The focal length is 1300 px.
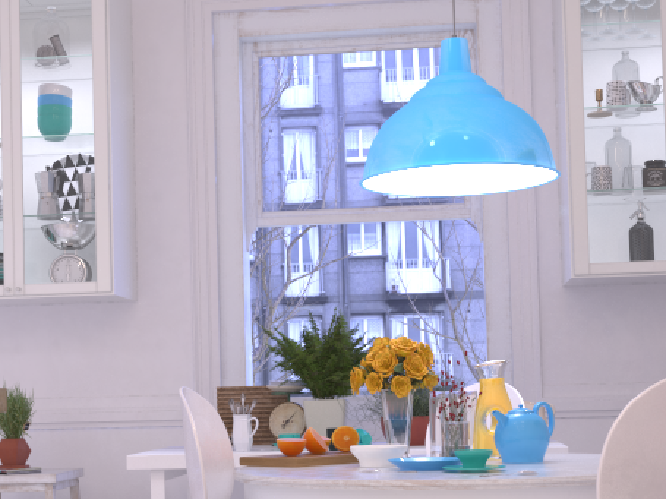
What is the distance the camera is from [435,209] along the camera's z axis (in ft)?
18.4

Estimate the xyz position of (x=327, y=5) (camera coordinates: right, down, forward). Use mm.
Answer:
(-28, -1042, 5643)

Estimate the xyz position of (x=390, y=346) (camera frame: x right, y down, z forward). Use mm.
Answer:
(156, 266, 3569)

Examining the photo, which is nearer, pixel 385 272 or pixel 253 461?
pixel 253 461

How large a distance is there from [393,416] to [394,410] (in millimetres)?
16

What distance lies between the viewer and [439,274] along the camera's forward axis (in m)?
8.80

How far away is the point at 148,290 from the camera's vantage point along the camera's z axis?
5558mm

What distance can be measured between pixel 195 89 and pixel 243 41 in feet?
1.07

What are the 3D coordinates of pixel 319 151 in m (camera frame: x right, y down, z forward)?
(-0.06, -0.43, 5.71)

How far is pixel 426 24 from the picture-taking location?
5613 mm

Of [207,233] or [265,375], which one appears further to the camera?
[265,375]

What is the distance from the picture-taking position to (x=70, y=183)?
5.23m

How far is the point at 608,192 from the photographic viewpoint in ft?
16.5

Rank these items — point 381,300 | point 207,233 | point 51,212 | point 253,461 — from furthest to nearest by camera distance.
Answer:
point 381,300, point 207,233, point 51,212, point 253,461

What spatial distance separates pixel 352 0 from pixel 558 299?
1538 mm

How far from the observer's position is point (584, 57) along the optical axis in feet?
16.7

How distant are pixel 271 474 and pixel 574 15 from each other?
2762 millimetres

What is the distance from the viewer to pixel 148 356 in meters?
5.53

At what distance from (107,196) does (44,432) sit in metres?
1.11

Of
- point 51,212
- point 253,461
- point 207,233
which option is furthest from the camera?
point 207,233

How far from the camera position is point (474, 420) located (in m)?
3.46

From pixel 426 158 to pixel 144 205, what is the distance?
2.36 meters

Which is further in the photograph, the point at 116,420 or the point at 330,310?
the point at 330,310
